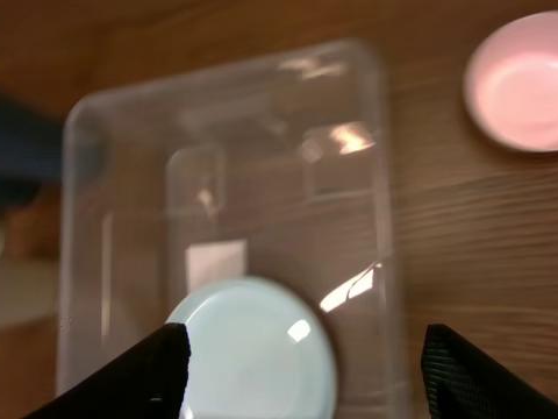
Input: camera to the spot at column 400, row 324 distance pls
I need it in mm. Number only.
Output: 354
Input: How far do you reckon the spot at column 61, row 58 is from the spot at column 241, row 241 (mm)? Number only.
Output: 396
Input: Is the spot at column 86, row 40 located more distant from the camera compared to the spot at column 478, row 115?
Output: Yes
Input: Please identify which of the spot at column 61, row 58 and the spot at column 526, row 272 is nearest the camera.
Output: spot at column 526, row 272
Input: Work out whether the spot at column 320, row 361 or the spot at column 241, row 241 is the more distant one.
Output: spot at column 241, row 241
Input: How much distance lies between the spot at column 86, row 40 and the spot at column 400, row 324, point to point (mm)? Number only.
Output: 555
Input: The spot at column 320, row 361 to the spot at column 478, row 115, how far (mm)? Number only.
Output: 272
